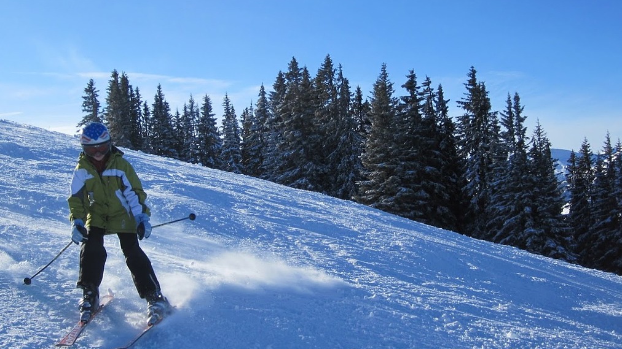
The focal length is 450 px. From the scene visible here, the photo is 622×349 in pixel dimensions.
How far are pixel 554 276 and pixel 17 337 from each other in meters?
8.41

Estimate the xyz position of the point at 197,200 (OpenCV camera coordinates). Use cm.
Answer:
(-254, 57, 1005)

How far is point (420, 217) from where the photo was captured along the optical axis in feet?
101

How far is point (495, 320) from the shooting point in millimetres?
5510

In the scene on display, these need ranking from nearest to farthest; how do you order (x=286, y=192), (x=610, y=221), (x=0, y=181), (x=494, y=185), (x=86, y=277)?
(x=86, y=277)
(x=0, y=181)
(x=286, y=192)
(x=494, y=185)
(x=610, y=221)

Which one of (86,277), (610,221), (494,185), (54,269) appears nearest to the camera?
(86,277)

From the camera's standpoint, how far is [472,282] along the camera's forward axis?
7.09 meters

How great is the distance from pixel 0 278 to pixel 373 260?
5005 mm

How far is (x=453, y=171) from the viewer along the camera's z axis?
3790 centimetres

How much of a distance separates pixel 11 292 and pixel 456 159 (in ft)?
120

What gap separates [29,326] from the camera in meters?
4.07

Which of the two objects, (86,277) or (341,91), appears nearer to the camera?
(86,277)

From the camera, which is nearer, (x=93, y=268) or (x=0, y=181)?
(x=93, y=268)

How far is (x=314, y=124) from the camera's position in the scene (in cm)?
4106

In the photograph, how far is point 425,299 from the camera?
19.0 ft

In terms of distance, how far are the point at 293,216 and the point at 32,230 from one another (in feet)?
16.6

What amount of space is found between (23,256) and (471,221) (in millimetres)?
35110

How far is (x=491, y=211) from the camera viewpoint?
33953 mm

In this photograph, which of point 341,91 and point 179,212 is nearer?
point 179,212

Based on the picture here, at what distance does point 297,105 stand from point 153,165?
2815 cm

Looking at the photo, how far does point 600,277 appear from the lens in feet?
31.0

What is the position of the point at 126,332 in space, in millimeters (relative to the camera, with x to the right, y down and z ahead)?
(-1712, 1472, 4170)

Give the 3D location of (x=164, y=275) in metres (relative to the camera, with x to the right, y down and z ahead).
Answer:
(-1.75, 1.21, 5.36)
